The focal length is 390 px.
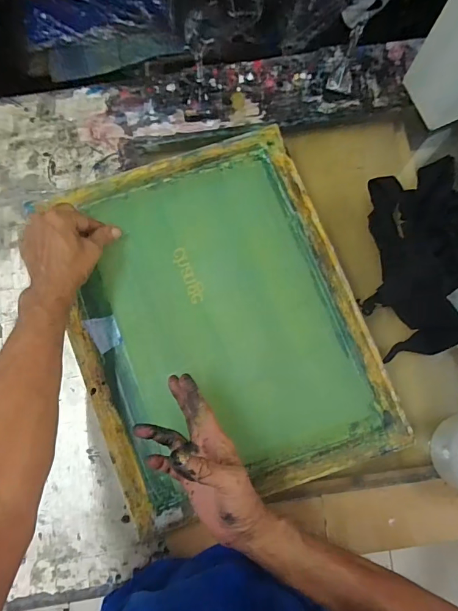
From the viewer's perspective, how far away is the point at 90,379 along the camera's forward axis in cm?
47.3

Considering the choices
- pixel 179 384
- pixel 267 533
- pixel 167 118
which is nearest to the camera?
pixel 267 533

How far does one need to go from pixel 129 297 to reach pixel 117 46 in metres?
0.590

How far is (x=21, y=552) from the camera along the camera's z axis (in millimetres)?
274

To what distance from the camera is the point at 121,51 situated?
2.708 ft

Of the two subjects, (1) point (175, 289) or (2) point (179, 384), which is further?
(1) point (175, 289)

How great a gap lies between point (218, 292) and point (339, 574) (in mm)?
335

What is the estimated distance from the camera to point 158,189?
1.766 feet

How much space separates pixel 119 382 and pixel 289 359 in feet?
0.707

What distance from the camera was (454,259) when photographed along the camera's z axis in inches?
21.24

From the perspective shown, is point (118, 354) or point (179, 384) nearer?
point (179, 384)

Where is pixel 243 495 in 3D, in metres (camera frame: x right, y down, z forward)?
(0.012, 0.172, 0.324)

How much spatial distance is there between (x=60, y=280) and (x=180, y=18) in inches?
20.16

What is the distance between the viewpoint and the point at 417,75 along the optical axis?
0.587 m

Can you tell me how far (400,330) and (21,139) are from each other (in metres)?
0.608

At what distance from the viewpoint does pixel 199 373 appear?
484mm

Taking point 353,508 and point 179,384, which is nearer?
point 179,384

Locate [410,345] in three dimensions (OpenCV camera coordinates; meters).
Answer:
(0.240, 0.059, 0.518)

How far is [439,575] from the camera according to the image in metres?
1.132

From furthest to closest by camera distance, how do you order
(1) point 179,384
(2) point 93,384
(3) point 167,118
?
(3) point 167,118
(2) point 93,384
(1) point 179,384

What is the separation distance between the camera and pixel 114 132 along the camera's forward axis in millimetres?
596

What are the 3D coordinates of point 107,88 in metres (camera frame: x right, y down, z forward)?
(-0.184, -0.313, 0.616)

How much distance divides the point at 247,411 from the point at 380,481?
0.203m
